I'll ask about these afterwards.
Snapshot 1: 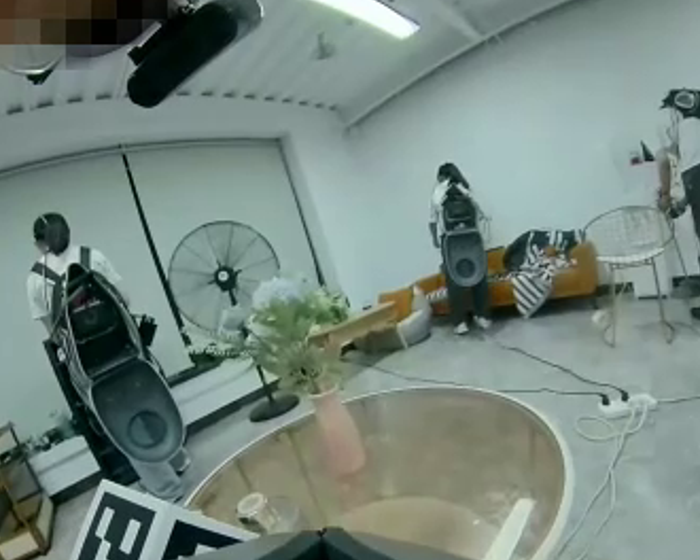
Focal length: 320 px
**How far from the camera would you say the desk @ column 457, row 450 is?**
0.57m

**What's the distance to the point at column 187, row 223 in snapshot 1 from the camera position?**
2.75m

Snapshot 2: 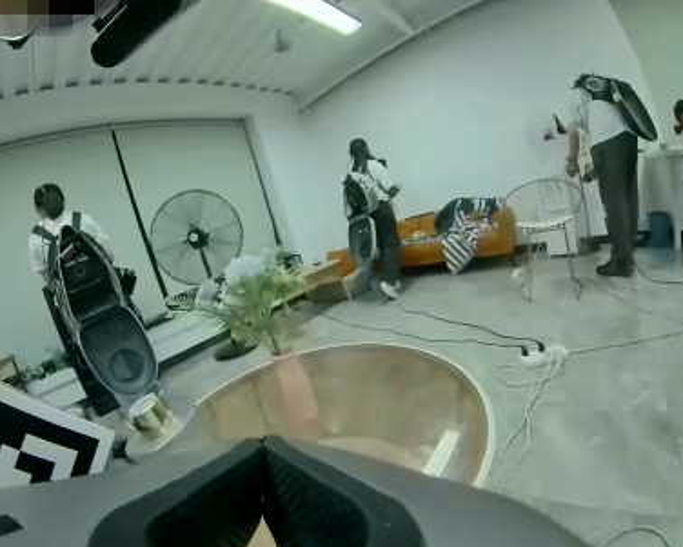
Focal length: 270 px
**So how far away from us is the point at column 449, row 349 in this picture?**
1.43m

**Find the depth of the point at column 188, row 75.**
2.33m

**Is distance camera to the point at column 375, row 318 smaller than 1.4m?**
No

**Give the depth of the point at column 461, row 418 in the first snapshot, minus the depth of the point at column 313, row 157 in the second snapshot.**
-3.36m

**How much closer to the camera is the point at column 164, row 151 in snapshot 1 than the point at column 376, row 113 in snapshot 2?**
0.65m

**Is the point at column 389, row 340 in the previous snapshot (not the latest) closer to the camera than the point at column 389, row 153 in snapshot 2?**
Yes

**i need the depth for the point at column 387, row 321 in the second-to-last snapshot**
2.69m

